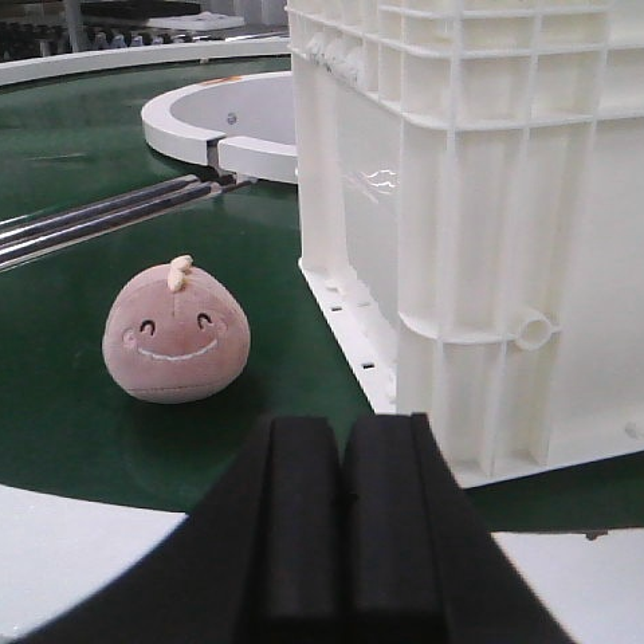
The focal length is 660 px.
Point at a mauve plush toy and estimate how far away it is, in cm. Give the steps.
Location: (176, 336)
Endpoints: (124, 388), (224, 287)
Span in pixels = sqrt((224 - 124)^2 + (388 - 287)^2) = 142 px
Actual span: about 7.8 cm
Distance from the camera = focal length * actual span / span in pixels = 660 * 7.8 / 142 = 36.3 cm
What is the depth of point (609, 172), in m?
0.274
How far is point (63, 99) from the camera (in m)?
1.254
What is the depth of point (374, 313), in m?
0.427
